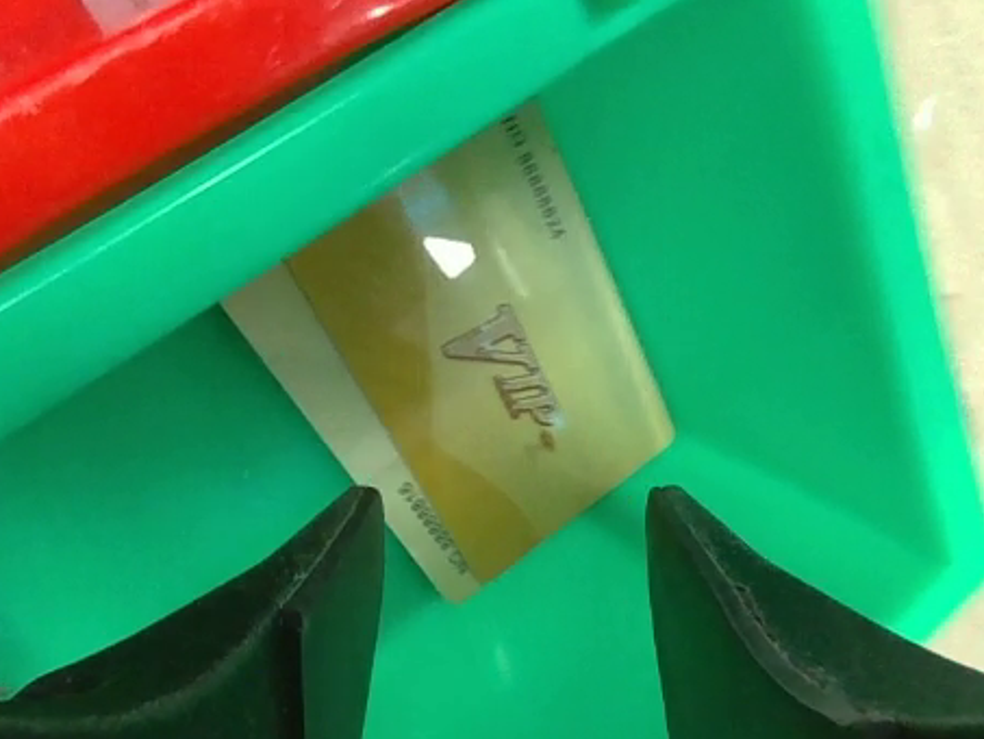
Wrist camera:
- the gold-tan credit card at (439, 331) left-right relation to gripper: Left
- gripper advance to level with the gold-tan credit card at (439, 331): 4 cm
